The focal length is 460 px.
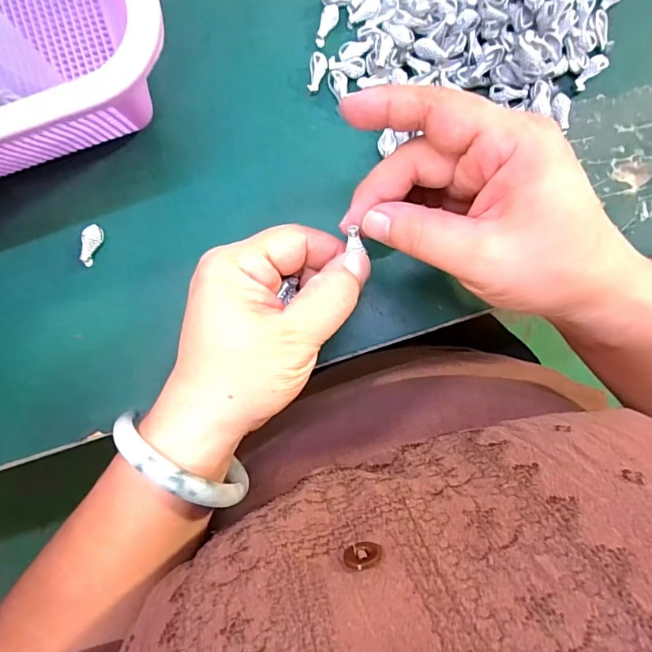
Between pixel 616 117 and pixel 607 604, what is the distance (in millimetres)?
255

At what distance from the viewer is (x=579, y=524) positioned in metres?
0.143

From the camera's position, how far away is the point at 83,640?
0.643ft

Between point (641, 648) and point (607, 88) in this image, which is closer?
point (641, 648)

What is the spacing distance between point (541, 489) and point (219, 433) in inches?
4.85

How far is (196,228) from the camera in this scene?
26.3 centimetres

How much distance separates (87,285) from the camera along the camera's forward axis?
259 millimetres

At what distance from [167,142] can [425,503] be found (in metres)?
0.235

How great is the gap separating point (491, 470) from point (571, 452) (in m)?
0.029

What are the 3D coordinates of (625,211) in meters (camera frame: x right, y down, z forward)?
(0.168, -0.065, 0.260)

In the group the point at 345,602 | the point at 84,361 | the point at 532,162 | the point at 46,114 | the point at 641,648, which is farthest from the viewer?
the point at 84,361

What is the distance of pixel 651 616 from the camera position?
0.121 metres

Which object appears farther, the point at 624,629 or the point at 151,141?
the point at 151,141

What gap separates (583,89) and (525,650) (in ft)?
0.919

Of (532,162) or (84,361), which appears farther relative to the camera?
(84,361)

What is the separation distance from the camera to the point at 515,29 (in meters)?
0.258

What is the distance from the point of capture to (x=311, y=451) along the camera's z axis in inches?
10.62

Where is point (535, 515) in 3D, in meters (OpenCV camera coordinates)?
(0.068, 0.062, 0.150)

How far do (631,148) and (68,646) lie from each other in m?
0.373

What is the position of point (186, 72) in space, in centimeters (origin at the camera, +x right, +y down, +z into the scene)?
(-8.2, -14.9, 27.2)

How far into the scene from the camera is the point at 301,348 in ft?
0.625

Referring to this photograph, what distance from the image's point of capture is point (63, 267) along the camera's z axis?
0.854 feet

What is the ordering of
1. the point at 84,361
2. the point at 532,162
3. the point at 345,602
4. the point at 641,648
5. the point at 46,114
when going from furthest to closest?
the point at 84,361
the point at 46,114
the point at 532,162
the point at 345,602
the point at 641,648
